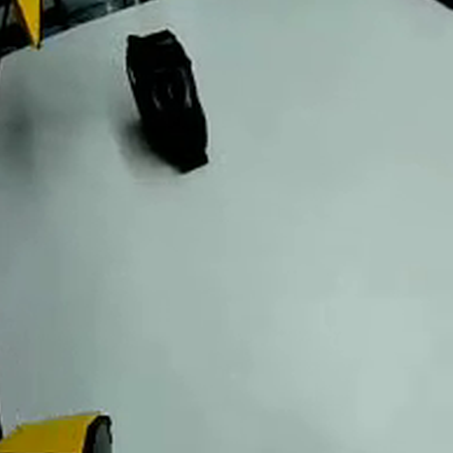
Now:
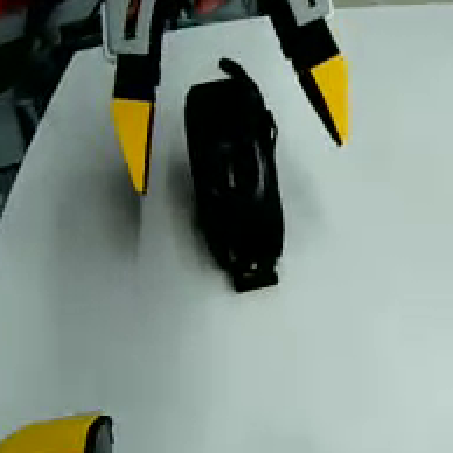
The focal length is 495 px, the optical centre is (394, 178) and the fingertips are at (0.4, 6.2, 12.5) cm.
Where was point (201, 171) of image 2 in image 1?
[144, 90]
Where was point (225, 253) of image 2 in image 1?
[167, 151]
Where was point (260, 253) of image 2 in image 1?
[191, 146]
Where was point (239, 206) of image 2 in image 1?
[175, 113]
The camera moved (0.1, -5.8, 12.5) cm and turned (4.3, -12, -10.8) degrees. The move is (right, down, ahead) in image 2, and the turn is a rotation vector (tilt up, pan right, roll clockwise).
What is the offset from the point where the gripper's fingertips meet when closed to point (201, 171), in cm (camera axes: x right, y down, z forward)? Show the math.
Match in image 1: (144, 90)
Lens distortion: too large to triangulate
Estimated depth: about 24.8 cm
Right of the camera: about -10.2 cm
Down from the camera: about -0.4 cm
Offset = (right, down, depth) - fingertips = (-10.2, -0.4, 24.8) - (0.4, 6.2, 12.5) = (-10.6, -6.6, 12.3) cm
Is that point where the fingertips would close? no
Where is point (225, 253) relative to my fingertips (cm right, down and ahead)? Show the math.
Match in image 1: (167, 151)
Lens distortion: too large to triangulate
Estimated depth: about 25.5 cm
Right of the camera: about -9.2 cm
Down from the camera: about 4.0 cm
Offset = (right, down, depth) - fingertips = (-9.2, 4.0, 25.5) - (0.4, 6.2, 12.5) = (-9.6, -2.2, 13.0) cm
Is that point where the fingertips would close? no
